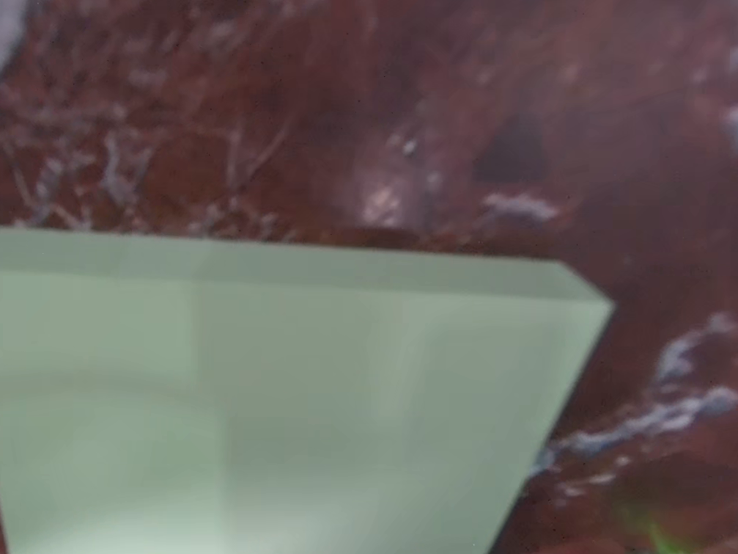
### Find how much deeper pixel [537, 462] is than pixel [460, 0] in this image.
1: 10.5 centimeters
2: 17.5 centimeters
3: 6.3 centimeters
4: 3.8 centimeters
4

### So how far away from us is pixel [80, 500] in this picture?
1: 6.5 centimeters
2: 3.6 centimeters
3: 1.1 centimeters
4: 2.0 centimeters
1

### Now find how far the table at pixel [296, 68] is from pixel [39, 58].
1: 2.8 centimeters
2: 1.6 centimeters
1

### I need the actual distance from pixel [537, 462] to pixel [460, 0], not the on-screen one.
1: 2.5 centimeters
2: 12.3 centimeters
3: 4.2 centimeters
4: 7.2 centimeters
4

### Pixel [707, 271] farther than the table at pixel [296, 68] by?
1: 1.5 centimeters
2: 3.0 centimeters
3: 0.8 centimeters
4: 5.8 centimeters
2

